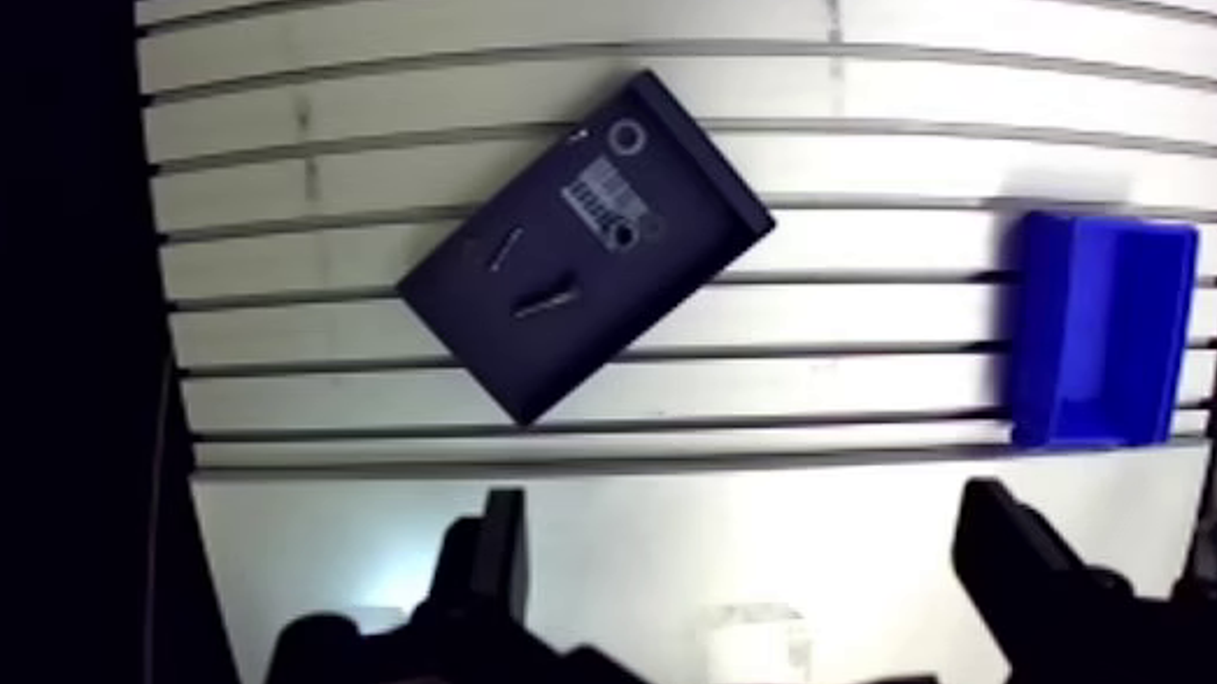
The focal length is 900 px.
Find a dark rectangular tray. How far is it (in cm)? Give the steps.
Position in the image: (694, 184)
Opposite edges: (459, 359), (713, 143)
Size in pixels = √((713 − 459)² + (359 − 143)²) = 333 px
Physical size ≈ 21.6 cm
Depth = focal length × physical size / size in pixels = 900 × 21.6 / 333 = 58.4 cm
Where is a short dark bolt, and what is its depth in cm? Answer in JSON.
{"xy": [547, 305], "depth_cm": 56.8}
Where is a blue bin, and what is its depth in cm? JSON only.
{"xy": [1099, 329], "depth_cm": 57.2}
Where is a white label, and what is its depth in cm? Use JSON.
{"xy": [615, 187], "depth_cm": 55.2}
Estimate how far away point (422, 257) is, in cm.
57.6
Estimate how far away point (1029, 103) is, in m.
0.526
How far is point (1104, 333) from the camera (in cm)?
57.3
